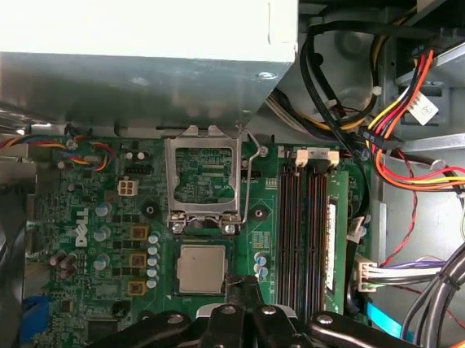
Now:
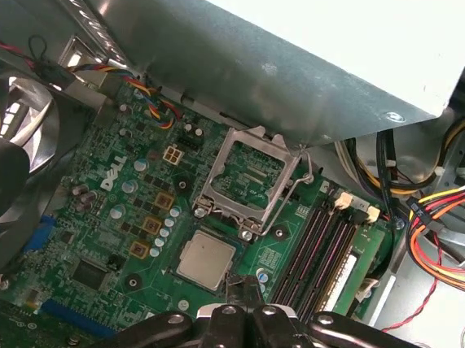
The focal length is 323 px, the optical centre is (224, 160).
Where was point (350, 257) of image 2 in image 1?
[330, 206]
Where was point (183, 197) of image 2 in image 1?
[156, 220]
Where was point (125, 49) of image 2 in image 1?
[35, 112]
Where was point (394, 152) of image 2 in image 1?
[332, 91]
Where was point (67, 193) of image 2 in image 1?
[48, 266]
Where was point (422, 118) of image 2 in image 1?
[285, 67]
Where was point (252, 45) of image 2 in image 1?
[104, 69]
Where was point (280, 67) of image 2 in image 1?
[145, 77]
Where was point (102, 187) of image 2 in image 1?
[77, 246]
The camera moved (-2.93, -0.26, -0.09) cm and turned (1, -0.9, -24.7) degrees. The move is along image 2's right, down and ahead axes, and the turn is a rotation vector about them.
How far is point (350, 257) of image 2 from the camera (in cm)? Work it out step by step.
Same point in image 1: (330, 206)
Lens distortion: small
Corrected for the turn = (330, 206) rotated by (-1, 0.9, 24.7) degrees = (305, 253)
Disparity in x = 305 - 350 = -45 px
Pixels from centre = 305 - 224 = 81 px
Depth = (focal length * move right - pixels from centre * move ahead) / disparity = (323 * (-2.93) - 81 * (-0.09)) / (-45) = (-946.39 - (-7.29)) / (-45) = -939.1 / (-45) = 20.9 cm
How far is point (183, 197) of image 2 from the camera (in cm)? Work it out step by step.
Same point in image 1: (156, 220)
Lens distortion: small
Corrected for the turn = (156, 220) rotated by (-1, 0.9, 24.7) degrees = (141, 193)
Disparity in x = 141 - 183 = -42 px
Pixels from centre = 141 - 224 = -83 px
Depth = (focal length * move right - pixels from centre * move ahead) / disparity = (323 * (-2.93) - (-83) * (-0.09)) / (-42) = (-946.39 - 7.47) / (-42) = -953.86 / (-42) = 22.7 cm
